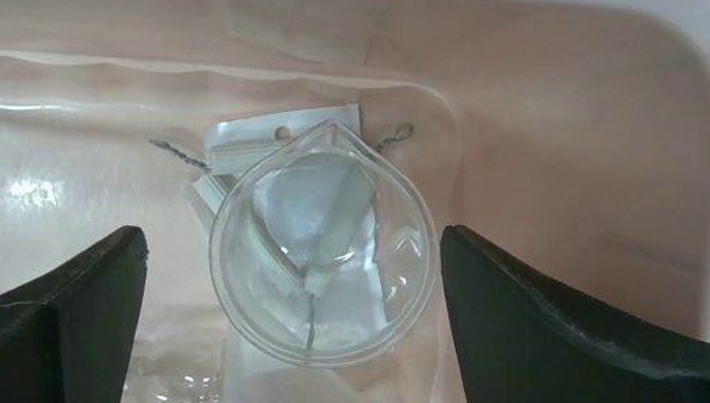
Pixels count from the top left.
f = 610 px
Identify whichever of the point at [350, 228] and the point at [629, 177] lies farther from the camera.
The point at [350, 228]

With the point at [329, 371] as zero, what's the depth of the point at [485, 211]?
Roughly -4.4 cm

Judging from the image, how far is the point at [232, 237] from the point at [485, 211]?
Roughly 9.0 cm

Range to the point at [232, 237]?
Roughly 21.9 cm

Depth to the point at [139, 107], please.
Roughly 21.7 cm

